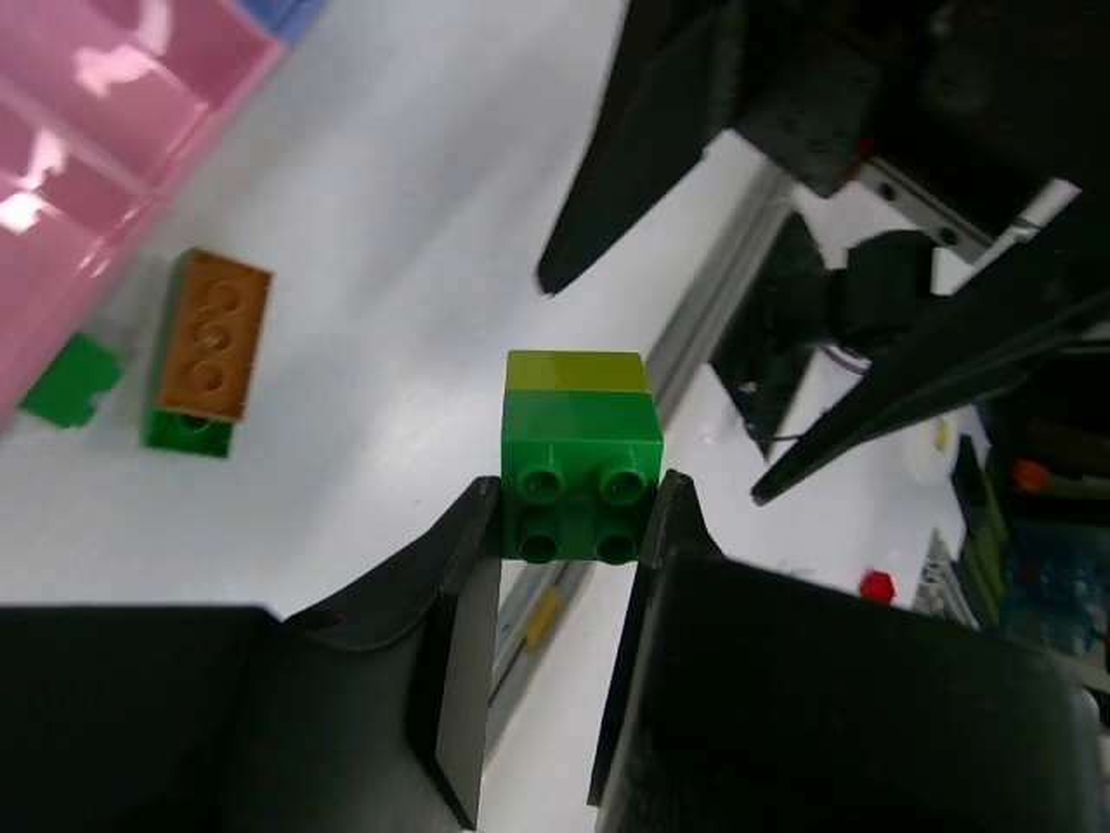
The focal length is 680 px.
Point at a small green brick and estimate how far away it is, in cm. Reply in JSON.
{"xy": [70, 382], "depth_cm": 23.4}
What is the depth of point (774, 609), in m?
0.040
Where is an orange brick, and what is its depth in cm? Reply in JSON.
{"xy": [208, 334], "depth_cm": 26.8}
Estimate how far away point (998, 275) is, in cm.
12.9
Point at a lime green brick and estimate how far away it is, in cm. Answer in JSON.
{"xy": [576, 370], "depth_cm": 15.8}
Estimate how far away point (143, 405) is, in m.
0.275
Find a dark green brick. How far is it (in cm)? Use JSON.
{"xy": [581, 443], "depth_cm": 13.2}
